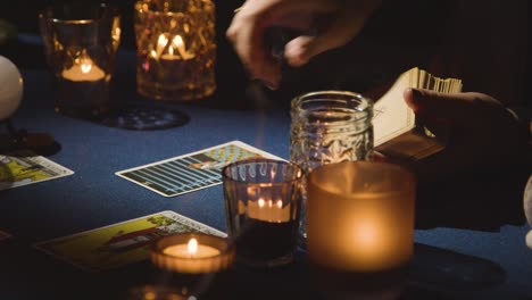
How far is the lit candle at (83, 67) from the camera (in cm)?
148.1
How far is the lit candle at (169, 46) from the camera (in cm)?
152.0
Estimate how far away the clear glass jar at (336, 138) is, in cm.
115.3
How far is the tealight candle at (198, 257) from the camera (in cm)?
103.1
